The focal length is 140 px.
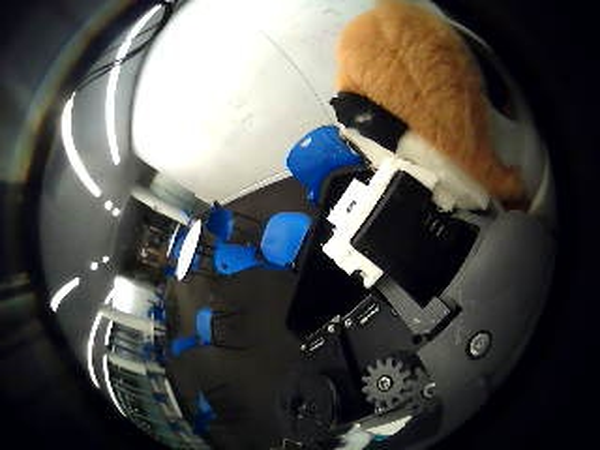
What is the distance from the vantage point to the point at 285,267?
0.884m

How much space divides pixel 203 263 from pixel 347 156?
3.603 metres

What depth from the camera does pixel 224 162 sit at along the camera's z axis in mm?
2331

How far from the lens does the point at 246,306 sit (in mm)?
1650

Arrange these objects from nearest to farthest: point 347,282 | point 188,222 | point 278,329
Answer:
point 347,282 < point 278,329 < point 188,222

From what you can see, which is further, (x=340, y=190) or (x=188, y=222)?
(x=188, y=222)

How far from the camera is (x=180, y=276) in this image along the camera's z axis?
1.482m

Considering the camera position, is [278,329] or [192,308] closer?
[278,329]

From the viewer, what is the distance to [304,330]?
187mm

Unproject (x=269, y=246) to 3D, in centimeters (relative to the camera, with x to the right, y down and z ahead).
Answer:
(-23.6, 21.3, 117.7)

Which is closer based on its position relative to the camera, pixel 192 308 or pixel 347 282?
pixel 347 282

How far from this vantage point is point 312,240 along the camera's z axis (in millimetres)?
232

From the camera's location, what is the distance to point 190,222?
4.255 meters

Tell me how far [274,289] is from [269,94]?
2.277 m

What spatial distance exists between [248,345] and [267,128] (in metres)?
2.844

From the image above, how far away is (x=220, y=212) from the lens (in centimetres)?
166.0

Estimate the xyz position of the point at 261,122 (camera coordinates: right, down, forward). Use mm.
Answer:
(-465, -1309, 1592)

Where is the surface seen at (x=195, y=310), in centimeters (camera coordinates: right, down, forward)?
(-218.8, 193.0, 229.7)

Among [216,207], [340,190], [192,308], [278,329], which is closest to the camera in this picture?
[340,190]

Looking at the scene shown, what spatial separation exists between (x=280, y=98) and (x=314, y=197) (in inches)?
50.57

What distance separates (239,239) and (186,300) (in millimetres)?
2549

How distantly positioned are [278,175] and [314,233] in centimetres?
243.0

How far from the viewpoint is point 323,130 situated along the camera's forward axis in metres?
0.834
